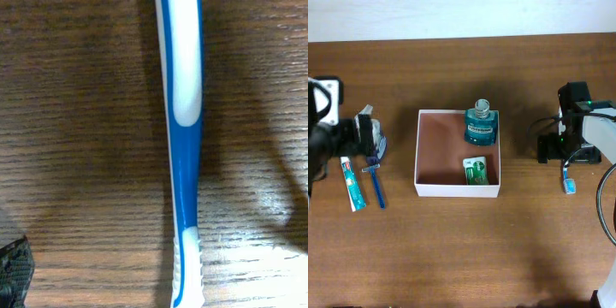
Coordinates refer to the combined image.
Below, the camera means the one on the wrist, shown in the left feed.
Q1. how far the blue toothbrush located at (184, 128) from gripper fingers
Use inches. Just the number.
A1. 1.8

